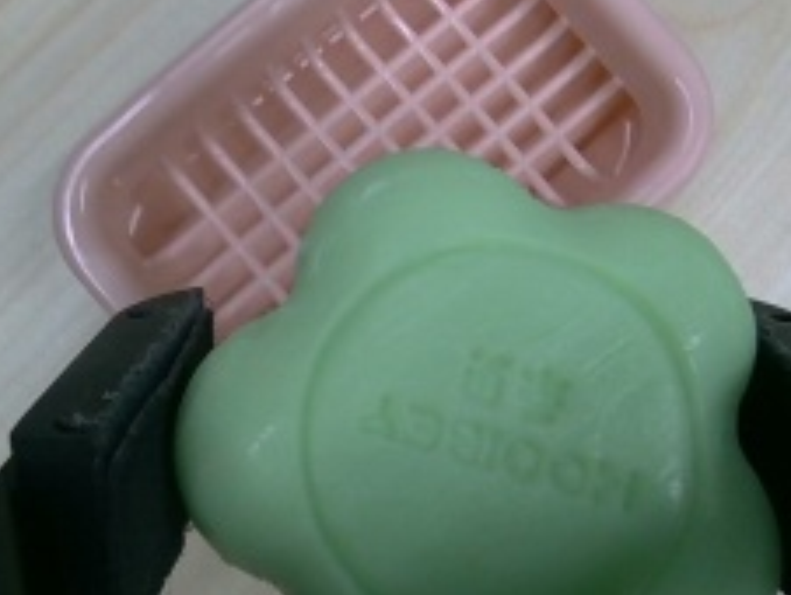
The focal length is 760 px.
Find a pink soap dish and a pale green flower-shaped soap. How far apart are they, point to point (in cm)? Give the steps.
Pink soap dish: pixel (453, 33), depth ~ 17.6 cm
Pale green flower-shaped soap: pixel (463, 467), depth ~ 7.3 cm
Offset in the image plane ~ 7.7 cm
Depth offset = 17.6 - 7.3 = 10.3 cm
Straight-line distance = sqrt(offset in the image plane**2 + depth offset**2) = sqrt(7.7**2 + 10.3**2) = 12.9 cm
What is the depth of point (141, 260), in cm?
16.2
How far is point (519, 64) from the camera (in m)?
0.174
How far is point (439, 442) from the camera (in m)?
0.073
